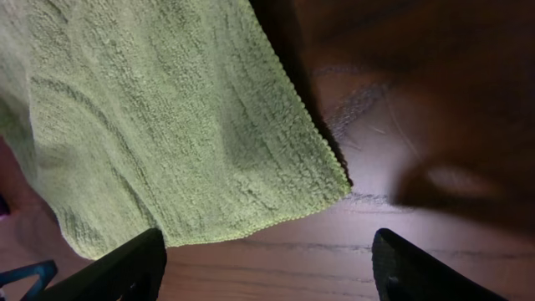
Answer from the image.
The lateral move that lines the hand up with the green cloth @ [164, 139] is 0.060 metres to the left.
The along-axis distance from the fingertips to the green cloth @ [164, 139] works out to 0.075 metres.
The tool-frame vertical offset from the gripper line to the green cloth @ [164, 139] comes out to 0.010 metres up.
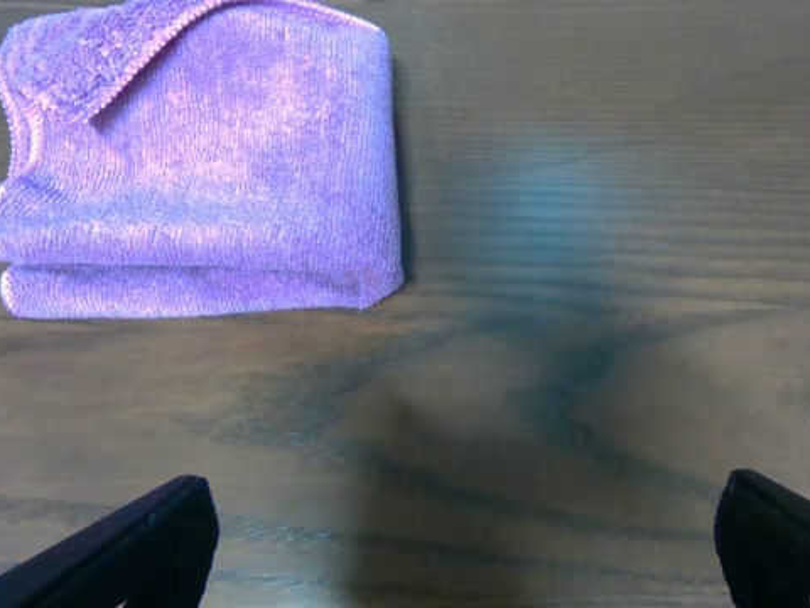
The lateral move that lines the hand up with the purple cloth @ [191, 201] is 0.095 metres to the left.
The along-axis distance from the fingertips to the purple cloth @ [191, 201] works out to 0.122 metres.
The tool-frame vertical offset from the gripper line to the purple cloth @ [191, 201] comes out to 0.019 metres up.
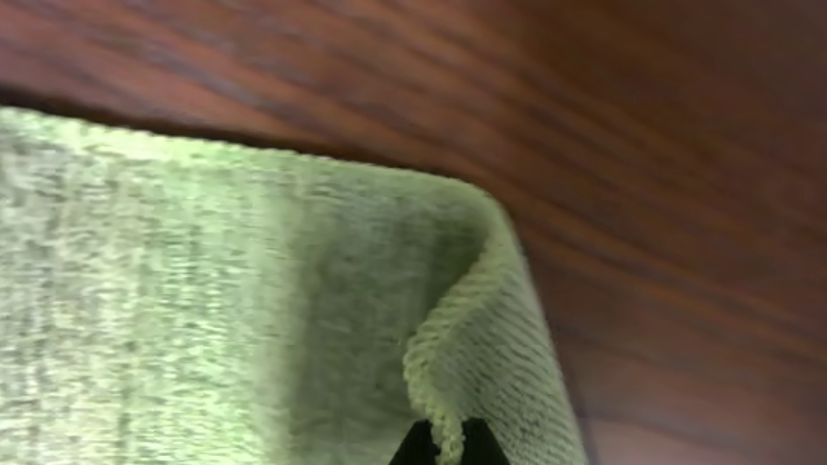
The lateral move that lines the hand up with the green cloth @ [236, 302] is 0.039 metres to the left.
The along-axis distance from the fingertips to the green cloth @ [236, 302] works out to 0.011 metres.
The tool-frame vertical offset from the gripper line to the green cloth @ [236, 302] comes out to 0.028 metres up.
